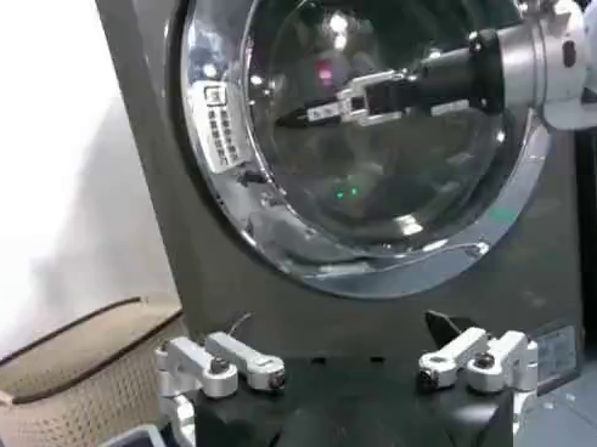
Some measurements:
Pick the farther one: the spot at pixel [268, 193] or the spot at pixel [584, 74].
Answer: The spot at pixel [268, 193].
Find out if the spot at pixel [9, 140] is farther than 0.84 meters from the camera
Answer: Yes.
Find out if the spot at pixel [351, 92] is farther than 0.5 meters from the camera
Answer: No.
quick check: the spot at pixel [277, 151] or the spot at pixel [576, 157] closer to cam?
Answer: The spot at pixel [277, 151].
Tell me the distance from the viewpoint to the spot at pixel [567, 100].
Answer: 0.288 meters.
